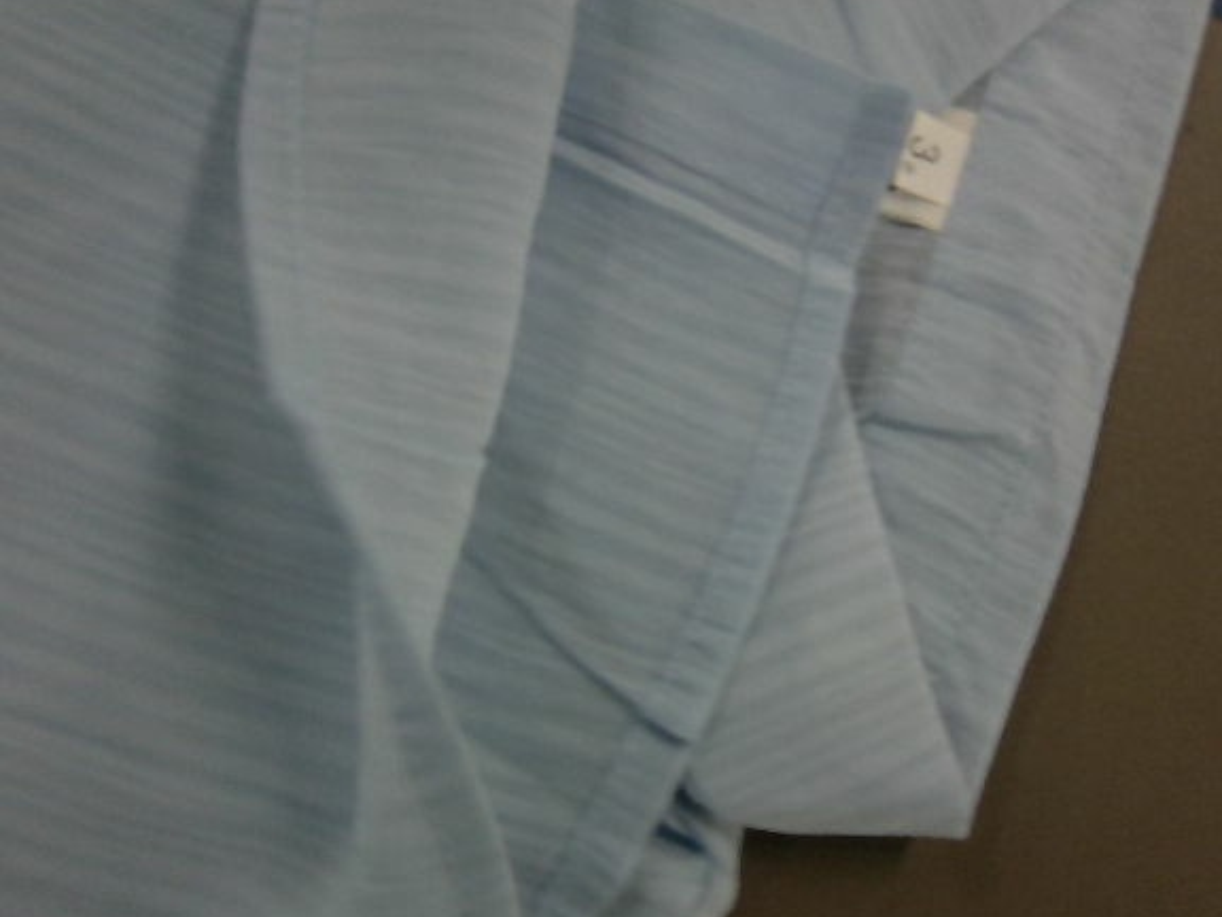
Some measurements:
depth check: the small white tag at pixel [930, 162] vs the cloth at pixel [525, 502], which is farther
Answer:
The small white tag is farther.
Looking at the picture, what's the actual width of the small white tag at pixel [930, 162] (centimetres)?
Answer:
Looks like 1.1 cm.
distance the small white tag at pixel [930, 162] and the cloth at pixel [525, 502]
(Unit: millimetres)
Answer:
Looks like 96 mm.
